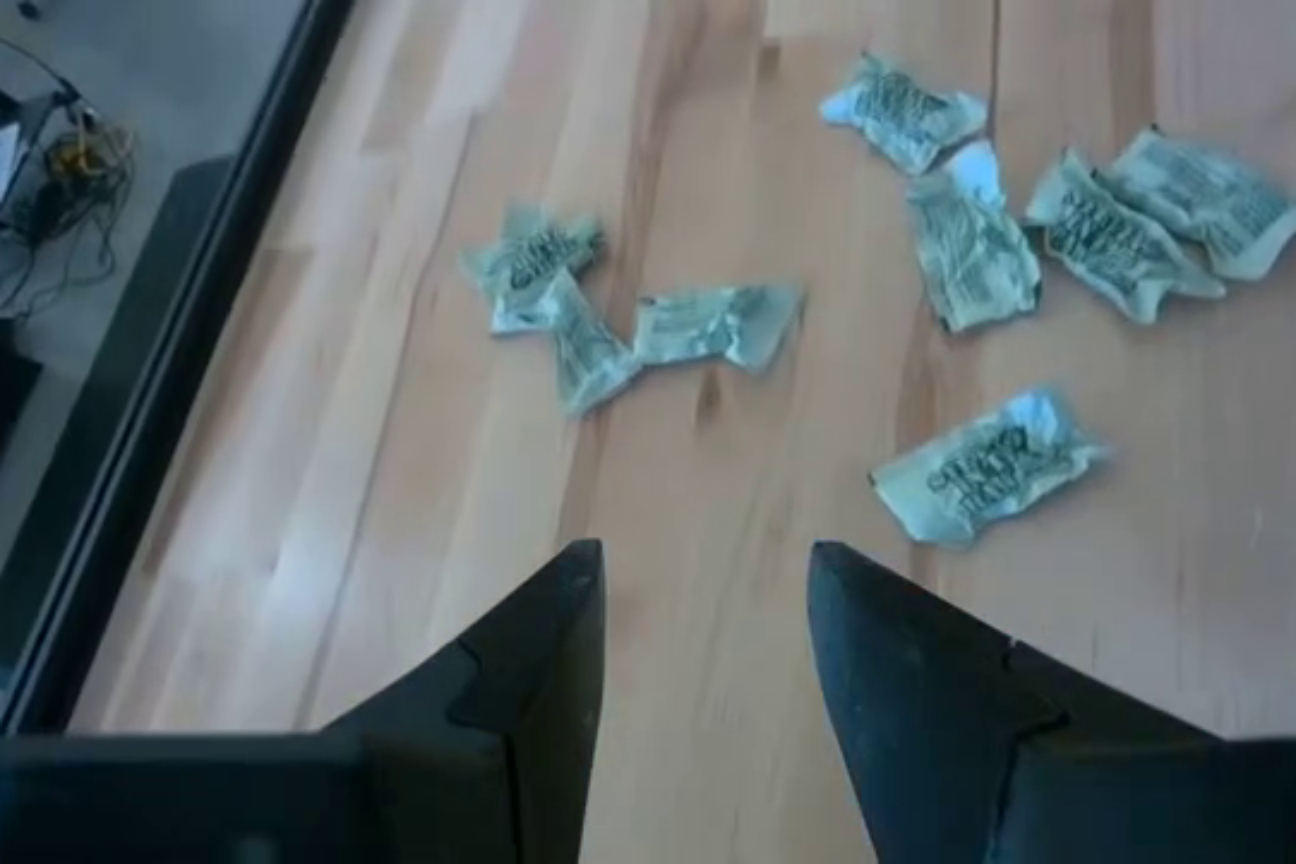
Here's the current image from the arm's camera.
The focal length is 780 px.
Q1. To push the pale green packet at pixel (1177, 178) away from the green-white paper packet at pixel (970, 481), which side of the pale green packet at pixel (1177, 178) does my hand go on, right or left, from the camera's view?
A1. left

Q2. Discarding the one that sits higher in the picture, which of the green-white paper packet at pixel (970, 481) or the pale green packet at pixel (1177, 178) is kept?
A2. the green-white paper packet

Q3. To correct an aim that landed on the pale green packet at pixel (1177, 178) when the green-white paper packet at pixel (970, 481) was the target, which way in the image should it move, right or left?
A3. left

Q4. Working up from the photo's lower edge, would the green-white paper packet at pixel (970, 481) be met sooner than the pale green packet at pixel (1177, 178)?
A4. yes

